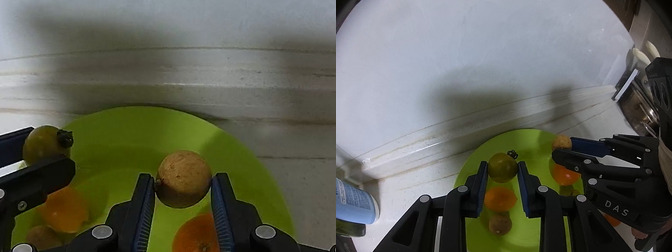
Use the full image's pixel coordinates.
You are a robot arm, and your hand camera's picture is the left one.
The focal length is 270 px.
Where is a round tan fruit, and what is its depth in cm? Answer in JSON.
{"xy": [183, 178], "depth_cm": 11.2}
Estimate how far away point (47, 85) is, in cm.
20.1
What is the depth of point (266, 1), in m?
0.127
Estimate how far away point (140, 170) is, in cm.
18.8
